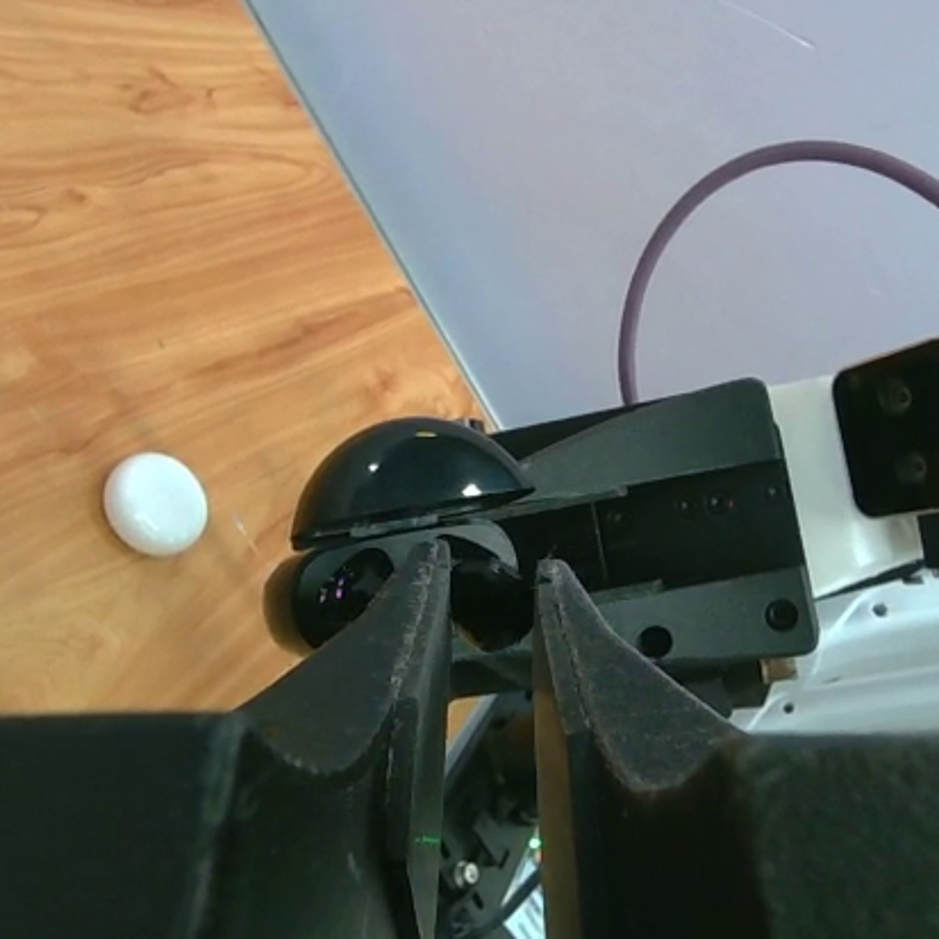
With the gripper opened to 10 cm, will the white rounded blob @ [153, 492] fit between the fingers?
yes
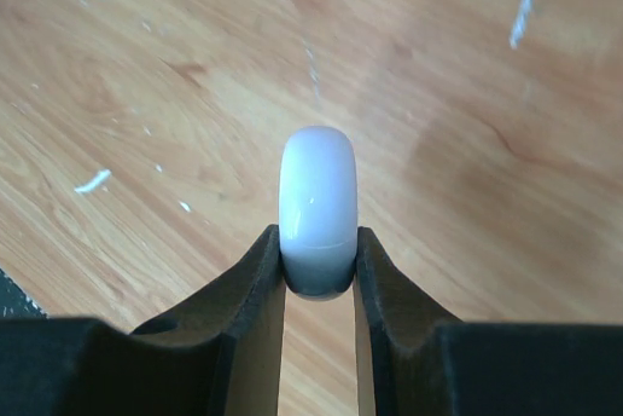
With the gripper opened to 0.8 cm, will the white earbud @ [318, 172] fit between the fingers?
no
